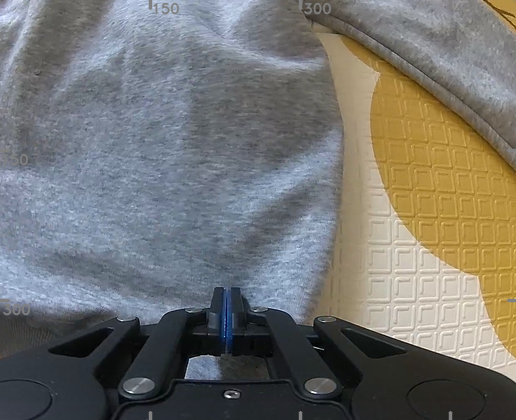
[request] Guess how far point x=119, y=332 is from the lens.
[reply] Roughly 7.4 centimeters
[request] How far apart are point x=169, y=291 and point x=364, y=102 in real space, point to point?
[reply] Roughly 18.3 centimeters
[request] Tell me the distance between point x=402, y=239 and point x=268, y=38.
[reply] Roughly 16.1 centimeters
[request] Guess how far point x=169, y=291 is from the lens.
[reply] Roughly 15.5 centimeters
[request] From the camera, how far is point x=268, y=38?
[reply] Roughly 19.0 centimeters
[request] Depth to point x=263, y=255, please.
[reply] Roughly 16.9 centimeters
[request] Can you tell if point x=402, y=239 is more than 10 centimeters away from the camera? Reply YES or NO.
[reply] YES
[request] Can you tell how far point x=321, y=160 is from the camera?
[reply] Roughly 17.6 centimeters
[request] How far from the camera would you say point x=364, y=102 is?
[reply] Roughly 21.0 centimeters
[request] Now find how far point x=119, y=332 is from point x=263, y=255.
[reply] Roughly 10.4 centimeters
